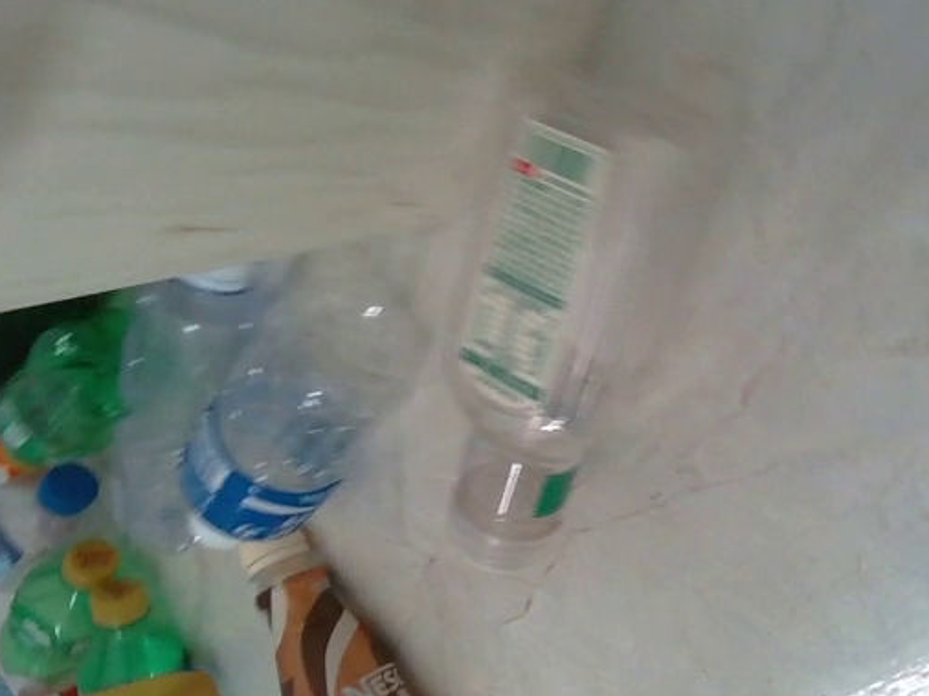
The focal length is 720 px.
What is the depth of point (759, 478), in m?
0.240
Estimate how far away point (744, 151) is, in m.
0.212
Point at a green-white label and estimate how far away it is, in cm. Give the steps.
Location: (537, 250)
Edges: (497, 400), (568, 134)
Size in pixels = √((568 − 497)² + (400 − 134)²) = 275 px
Real size ≈ 7.5 cm
Depth = focal length × real size ÷ size in pixels = 720 × 7.5 ÷ 275 = 19.6 cm
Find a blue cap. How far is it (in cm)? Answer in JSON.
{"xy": [68, 489], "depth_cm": 44.2}
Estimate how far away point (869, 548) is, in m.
0.228
